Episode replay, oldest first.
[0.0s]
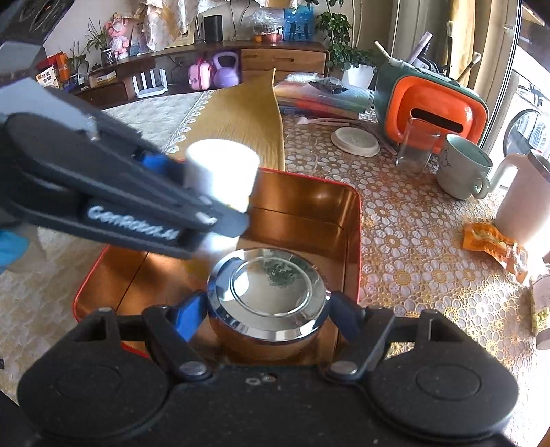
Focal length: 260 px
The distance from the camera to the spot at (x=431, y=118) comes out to 12.6 in.
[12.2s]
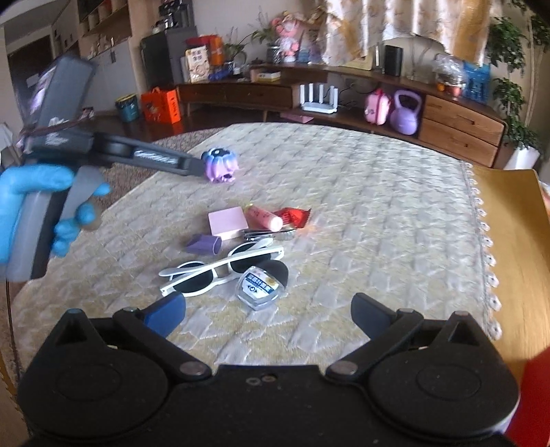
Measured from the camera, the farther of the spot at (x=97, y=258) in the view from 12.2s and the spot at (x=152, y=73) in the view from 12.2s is the spot at (x=152, y=73) in the view from 12.2s.
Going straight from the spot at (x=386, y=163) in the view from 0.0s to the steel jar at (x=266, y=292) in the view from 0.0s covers 13.2 in.
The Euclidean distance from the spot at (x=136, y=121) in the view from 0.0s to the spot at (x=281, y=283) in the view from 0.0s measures 20.5 in.
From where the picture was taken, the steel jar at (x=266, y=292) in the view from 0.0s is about 5.0 in away.
